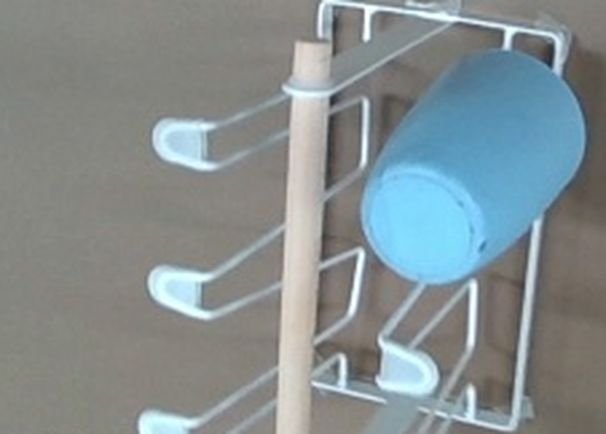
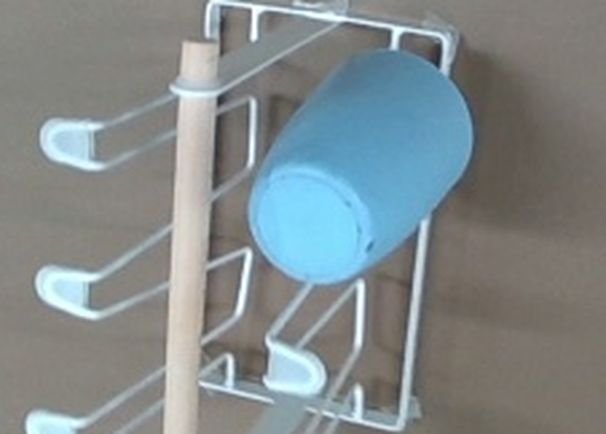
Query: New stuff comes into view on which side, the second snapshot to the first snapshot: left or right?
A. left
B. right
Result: A.
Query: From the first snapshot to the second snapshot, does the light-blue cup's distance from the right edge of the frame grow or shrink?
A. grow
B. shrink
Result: A.
